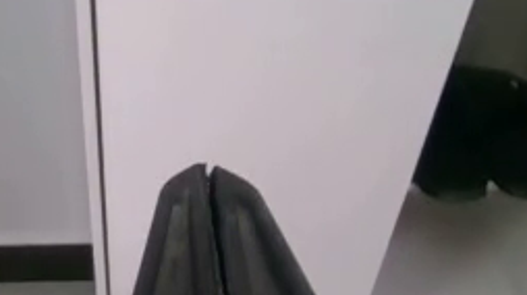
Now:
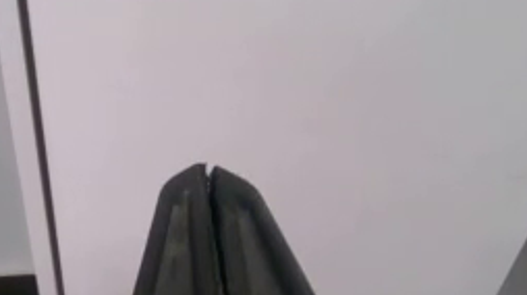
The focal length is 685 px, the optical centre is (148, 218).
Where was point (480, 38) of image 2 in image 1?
[350, 95]
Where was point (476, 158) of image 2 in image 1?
[359, 163]
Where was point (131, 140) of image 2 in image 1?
[153, 145]
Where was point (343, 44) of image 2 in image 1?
[272, 96]
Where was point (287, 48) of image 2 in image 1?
[241, 98]
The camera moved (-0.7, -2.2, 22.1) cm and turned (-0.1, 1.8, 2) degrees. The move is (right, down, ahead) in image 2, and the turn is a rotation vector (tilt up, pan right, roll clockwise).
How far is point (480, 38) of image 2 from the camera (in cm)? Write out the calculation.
Same point in image 1: (350, 95)
Lens distortion: small
Corrected for the turn = (350, 95) rotated by (0.1, -1.8, -2) degrees = (322, 88)
Parallax in x = 322 - 480 = -158 px
Pixels from centre = 322 - 148 = 174 px
Depth = (focal length × move right - pixels from centre × move ahead) / parallax = (685 × (-0.7) - 174 × 22.1) / (-158) = (-479.5 - 3845.4) / (-158) = -4324.9 / (-158) = 27.4 cm
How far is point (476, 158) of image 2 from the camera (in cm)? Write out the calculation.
Same point in image 1: (359, 163)
Lens distortion: small
Corrected for the turn = (359, 163) rotated by (0.1, -1.8, -2) degrees = (334, 155)
Parallax in x = 334 - 476 = -142 px
Pixels from centre = 334 - 148 = 186 px
Depth = (focal length × move right - pixels from centre × move ahead) / parallax = (685 × (-0.7) - 186 × 22.1) / (-142) = (-479.5 - 4110.6) / (-142) = -4590.1 / (-142) = 32.3 cm
